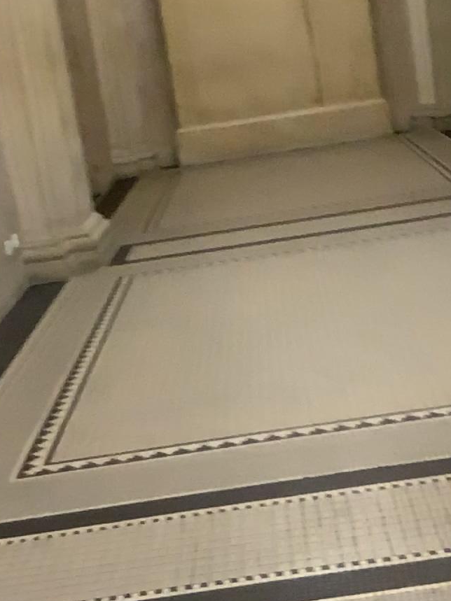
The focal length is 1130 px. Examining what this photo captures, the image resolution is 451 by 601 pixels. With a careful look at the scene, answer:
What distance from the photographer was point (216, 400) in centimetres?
433

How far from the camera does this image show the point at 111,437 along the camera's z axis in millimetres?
4123

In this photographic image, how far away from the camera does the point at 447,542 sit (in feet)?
9.95

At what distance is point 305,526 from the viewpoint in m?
3.23

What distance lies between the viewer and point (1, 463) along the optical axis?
4.04 metres

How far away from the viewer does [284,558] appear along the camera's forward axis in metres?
3.05
